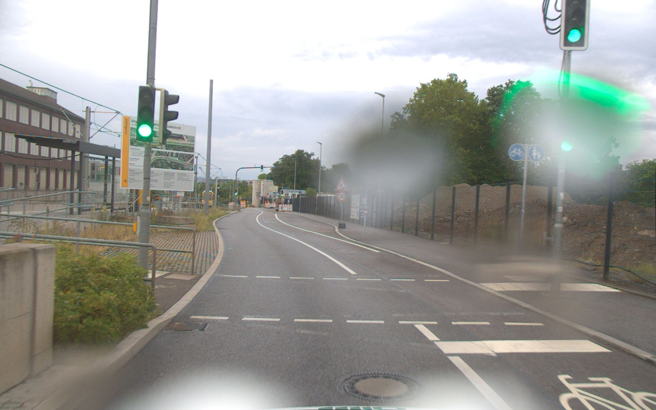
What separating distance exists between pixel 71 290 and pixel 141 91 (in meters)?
4.47

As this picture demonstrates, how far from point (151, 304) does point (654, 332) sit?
5.90 meters

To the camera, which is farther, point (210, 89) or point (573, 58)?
point (210, 89)

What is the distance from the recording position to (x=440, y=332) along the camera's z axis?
21.9 ft

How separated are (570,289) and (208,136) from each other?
35.5 meters

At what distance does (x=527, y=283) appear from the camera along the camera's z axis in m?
10.4

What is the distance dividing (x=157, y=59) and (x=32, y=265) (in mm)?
5849

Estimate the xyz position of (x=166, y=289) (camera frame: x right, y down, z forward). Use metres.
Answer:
(-2.79, 1.40, 9.23)

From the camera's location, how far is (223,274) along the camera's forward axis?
11.5 meters

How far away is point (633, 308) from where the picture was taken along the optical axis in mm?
7943

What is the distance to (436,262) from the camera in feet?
45.4

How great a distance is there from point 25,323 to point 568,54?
28.7ft

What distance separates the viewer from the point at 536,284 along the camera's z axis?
405 inches

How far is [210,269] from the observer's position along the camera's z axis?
479 inches

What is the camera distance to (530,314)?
7.67 meters

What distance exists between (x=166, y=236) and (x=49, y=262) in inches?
659

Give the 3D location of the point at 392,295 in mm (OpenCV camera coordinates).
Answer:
(998, 1514, 9349)

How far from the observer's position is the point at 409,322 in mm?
7154

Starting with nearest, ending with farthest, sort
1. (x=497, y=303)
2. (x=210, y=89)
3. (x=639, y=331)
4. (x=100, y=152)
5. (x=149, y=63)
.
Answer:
(x=639, y=331) < (x=497, y=303) < (x=149, y=63) < (x=100, y=152) < (x=210, y=89)

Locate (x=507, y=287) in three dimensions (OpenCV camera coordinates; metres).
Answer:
(3.16, 1.48, 10.02)

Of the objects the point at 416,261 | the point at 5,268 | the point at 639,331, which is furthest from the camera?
the point at 416,261

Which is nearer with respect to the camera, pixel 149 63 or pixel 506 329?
pixel 506 329

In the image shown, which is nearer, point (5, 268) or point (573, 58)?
point (5, 268)
